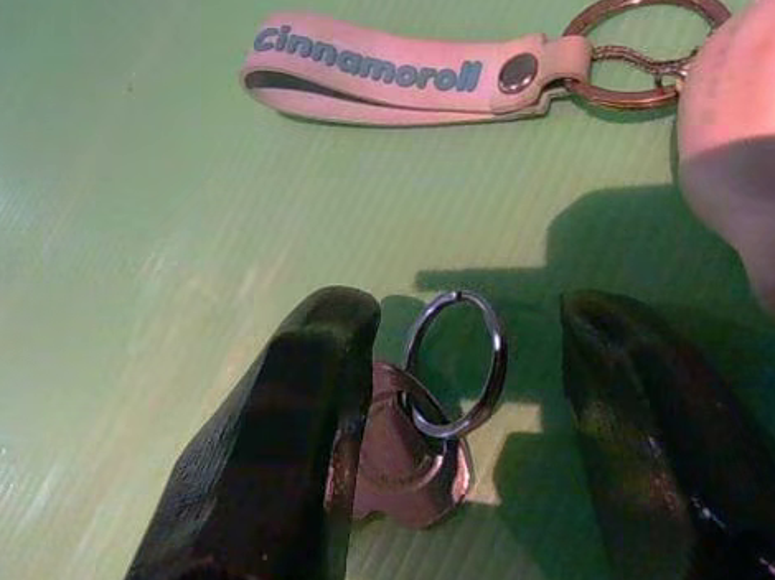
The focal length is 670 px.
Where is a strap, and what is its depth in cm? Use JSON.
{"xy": [310, 66], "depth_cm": 13.6}
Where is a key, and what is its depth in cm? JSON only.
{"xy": [414, 475], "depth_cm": 11.0}
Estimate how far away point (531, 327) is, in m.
0.114
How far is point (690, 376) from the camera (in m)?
0.075
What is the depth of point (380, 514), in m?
0.116
